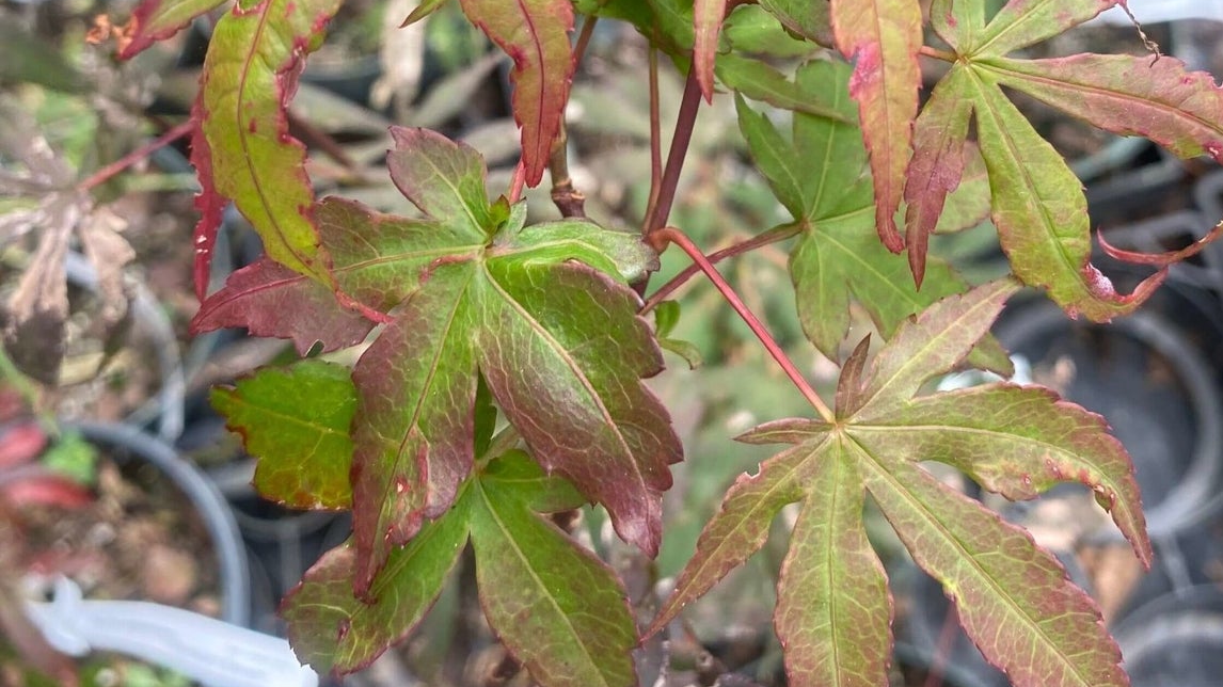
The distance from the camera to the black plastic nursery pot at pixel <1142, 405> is 33.1 inches.
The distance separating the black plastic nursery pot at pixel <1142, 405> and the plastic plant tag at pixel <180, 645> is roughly 17.4 inches.
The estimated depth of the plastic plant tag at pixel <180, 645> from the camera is 23.6 inches.
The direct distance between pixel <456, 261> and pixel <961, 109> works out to 4.9 inches.
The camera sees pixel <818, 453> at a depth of 17.5 inches.
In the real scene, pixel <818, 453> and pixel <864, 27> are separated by 4.2 inches, point to point.
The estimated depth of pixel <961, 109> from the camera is 17.4 inches.
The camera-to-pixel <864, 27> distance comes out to 16.0 inches.
